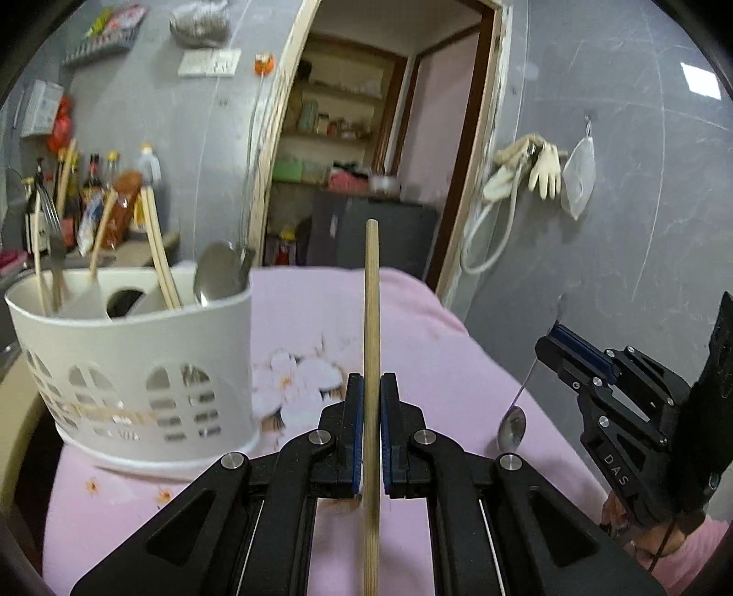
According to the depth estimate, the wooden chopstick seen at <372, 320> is 14 cm from the camera.
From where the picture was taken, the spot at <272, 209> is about 189 cm away.
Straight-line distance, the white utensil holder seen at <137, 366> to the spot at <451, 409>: 27 cm.
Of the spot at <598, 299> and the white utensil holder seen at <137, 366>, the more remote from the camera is the spot at <598, 299>.
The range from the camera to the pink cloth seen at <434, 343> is 38 cm.
